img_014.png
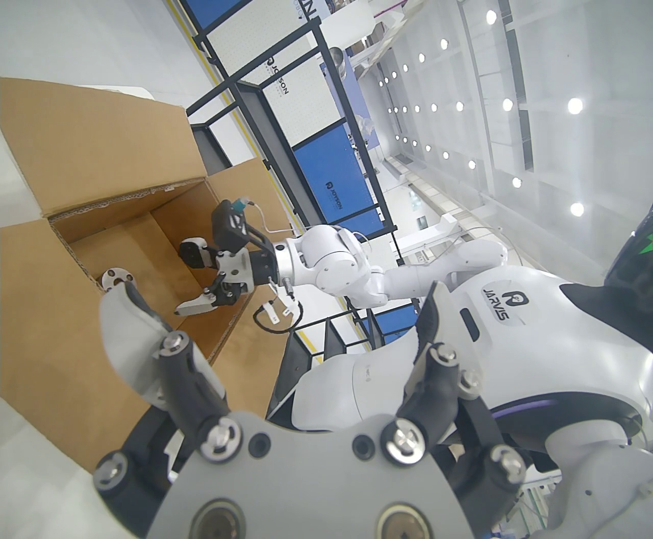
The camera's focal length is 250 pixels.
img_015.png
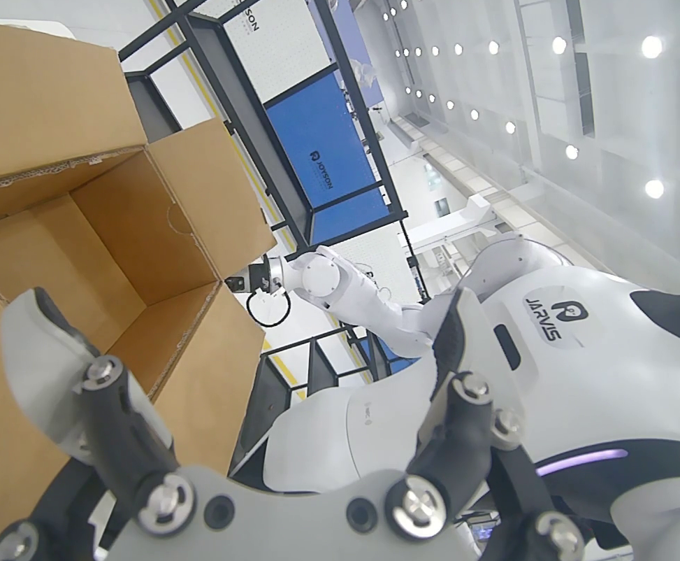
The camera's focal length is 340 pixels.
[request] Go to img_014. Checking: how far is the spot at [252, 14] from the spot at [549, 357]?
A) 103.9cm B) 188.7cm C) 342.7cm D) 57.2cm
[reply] C) 342.7cm
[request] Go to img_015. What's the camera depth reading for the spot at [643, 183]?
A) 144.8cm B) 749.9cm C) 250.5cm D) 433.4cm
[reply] D) 433.4cm
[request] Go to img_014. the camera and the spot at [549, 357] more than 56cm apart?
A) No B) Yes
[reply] A) No
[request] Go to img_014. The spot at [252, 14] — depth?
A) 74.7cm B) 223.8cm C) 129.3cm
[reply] B) 223.8cm
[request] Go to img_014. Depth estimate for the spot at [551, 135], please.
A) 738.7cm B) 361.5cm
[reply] B) 361.5cm
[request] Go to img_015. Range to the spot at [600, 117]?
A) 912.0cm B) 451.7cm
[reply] B) 451.7cm
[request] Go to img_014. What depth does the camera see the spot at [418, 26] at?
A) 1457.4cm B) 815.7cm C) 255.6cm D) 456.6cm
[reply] D) 456.6cm
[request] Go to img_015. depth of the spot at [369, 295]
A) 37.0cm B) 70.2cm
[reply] B) 70.2cm
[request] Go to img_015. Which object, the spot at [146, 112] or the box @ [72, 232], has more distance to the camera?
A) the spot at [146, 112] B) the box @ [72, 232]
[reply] A) the spot at [146, 112]
